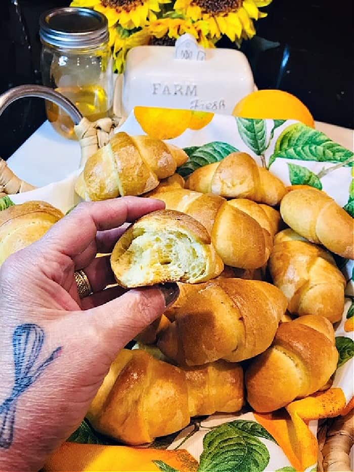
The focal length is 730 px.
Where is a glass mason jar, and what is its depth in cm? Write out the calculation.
Pixel: (77, 63)
Edge pixels: (71, 7), (75, 137)
Apparent span = √((75 − 71)² + (137 − 7)²) = 130 px
True span ≈ 13.5 cm
Distance from the camera = focal length × true span ÷ apparent span = 730 × 13.5 ÷ 130 = 75.8 cm
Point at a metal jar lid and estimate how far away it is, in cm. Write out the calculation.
Pixel: (74, 28)
Edge pixels: (39, 26), (107, 29)
Apparent span = √((107 − 39)² + (29 − 26)²) = 68 px
True span ≈ 6.8 cm
Distance from the camera = focal length × true span ÷ apparent span = 730 × 6.8 ÷ 68 = 73.0 cm
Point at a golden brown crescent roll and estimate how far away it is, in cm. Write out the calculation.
Pixel: (161, 396)
Edge pixels: (90, 408), (241, 382)
Apparent span = √((241 − 90)² + (408 − 382)²) = 153 px
True span ≈ 10.0 cm
Distance from the camera = focal length × true span ÷ apparent span = 730 × 10.0 ÷ 153 = 47.7 cm
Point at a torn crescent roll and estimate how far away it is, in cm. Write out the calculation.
Pixel: (165, 251)
Edge pixels: (112, 255), (214, 248)
Apparent span = √((214 − 112)² + (255 − 248)²) = 102 px
True span ≈ 6.4 cm
Distance from the camera = focal length × true span ÷ apparent span = 730 × 6.4 ÷ 102 = 45.8 cm
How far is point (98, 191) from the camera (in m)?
0.570
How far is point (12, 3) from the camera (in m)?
0.906
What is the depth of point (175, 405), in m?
0.478
